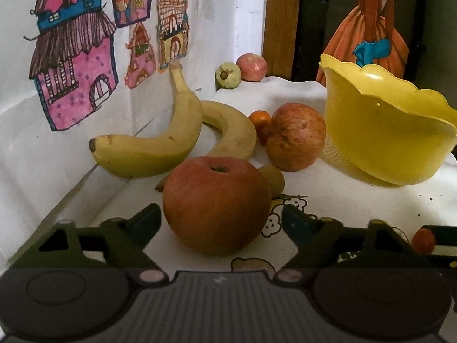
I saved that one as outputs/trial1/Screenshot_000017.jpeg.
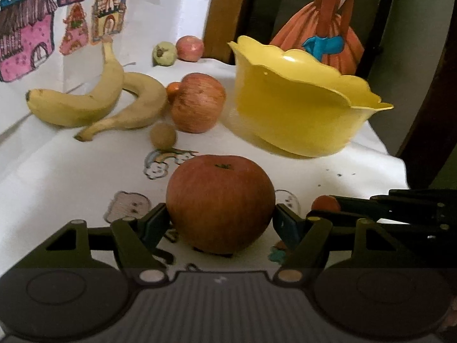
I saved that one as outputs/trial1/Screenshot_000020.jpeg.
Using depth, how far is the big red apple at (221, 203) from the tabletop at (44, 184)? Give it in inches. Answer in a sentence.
The 3D distance between the big red apple at (221, 203) and the tabletop at (44, 184) comes to 6.1 inches.

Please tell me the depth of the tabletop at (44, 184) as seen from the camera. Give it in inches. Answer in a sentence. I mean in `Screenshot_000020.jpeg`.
The estimated depth of the tabletop at (44, 184) from the camera is 6.2 inches.

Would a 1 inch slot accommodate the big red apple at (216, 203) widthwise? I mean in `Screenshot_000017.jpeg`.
No.

